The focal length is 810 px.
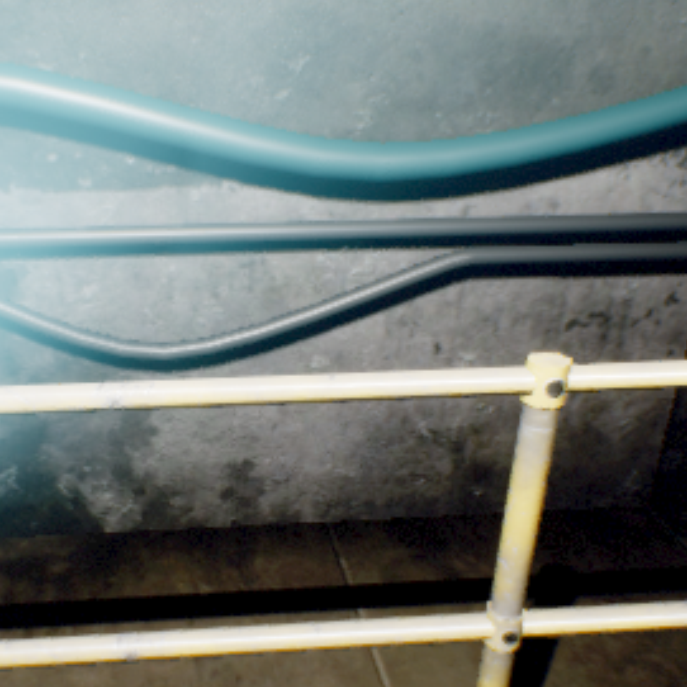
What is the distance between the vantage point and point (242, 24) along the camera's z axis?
7.66 feet

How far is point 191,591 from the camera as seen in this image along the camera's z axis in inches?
104

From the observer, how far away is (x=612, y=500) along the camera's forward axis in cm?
333

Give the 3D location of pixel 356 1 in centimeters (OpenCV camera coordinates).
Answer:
(1, -97, 238)

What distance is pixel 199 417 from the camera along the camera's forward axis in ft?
9.19

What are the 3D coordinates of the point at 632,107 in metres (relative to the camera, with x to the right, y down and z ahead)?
(0.81, -0.68, 2.58)

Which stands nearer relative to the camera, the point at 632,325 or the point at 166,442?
the point at 166,442

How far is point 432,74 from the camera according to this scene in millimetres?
2526

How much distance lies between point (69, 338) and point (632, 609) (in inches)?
68.0

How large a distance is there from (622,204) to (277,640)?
1.99 meters

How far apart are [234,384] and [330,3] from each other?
1.52m

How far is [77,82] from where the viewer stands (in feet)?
7.15

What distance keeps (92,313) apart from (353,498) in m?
1.20

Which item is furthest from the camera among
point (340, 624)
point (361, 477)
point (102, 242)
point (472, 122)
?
point (361, 477)

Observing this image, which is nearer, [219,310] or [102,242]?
[102,242]

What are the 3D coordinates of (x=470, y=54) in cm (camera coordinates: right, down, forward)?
(35, -85, 253)

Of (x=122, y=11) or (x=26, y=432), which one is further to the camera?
(x=26, y=432)

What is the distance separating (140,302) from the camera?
102 inches

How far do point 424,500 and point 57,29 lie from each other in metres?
2.07

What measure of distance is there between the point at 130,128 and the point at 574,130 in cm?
129

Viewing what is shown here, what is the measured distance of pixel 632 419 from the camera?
3205mm

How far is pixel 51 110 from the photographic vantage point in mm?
2172

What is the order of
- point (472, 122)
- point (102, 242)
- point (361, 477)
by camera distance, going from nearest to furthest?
point (102, 242), point (472, 122), point (361, 477)
